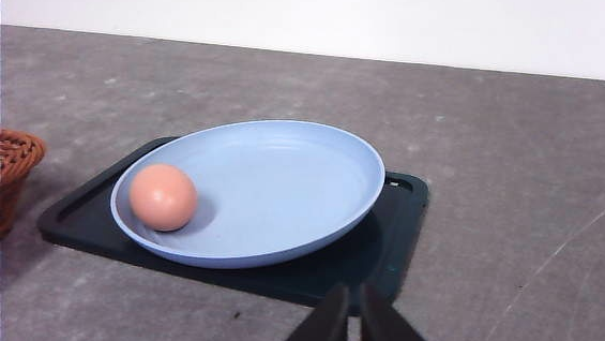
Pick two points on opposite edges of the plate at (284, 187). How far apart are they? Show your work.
Actual span ≈ 18.8 cm
Edge pixels: (112, 211), (384, 177)
Apparent span = √((384 - 112)² + (211 - 177)²) = 274 px
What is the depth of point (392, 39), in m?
0.709
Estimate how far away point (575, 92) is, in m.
0.626
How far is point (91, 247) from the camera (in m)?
0.332
